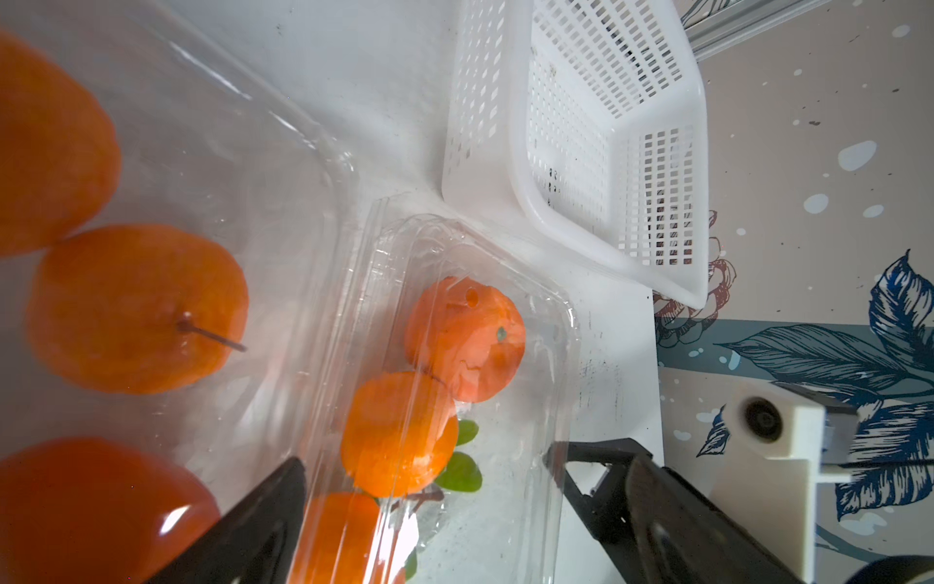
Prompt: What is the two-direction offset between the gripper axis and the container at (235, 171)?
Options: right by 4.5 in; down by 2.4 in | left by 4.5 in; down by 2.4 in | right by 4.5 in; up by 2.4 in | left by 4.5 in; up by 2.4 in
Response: left by 4.5 in; up by 2.4 in

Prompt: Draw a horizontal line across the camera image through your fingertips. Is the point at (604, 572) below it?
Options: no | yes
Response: yes

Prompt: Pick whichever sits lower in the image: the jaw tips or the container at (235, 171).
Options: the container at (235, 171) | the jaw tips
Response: the jaw tips

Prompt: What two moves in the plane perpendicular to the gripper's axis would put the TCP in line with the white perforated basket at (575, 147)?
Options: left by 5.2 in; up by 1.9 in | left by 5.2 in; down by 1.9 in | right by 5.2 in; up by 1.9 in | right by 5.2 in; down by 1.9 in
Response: right by 5.2 in; up by 1.9 in

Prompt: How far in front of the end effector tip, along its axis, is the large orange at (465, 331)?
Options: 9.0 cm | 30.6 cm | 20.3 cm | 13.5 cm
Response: 9.0 cm

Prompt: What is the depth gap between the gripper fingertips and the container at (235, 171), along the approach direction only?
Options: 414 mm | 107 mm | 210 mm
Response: 107 mm

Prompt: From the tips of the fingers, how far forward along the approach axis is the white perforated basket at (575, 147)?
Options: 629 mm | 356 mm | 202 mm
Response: 356 mm

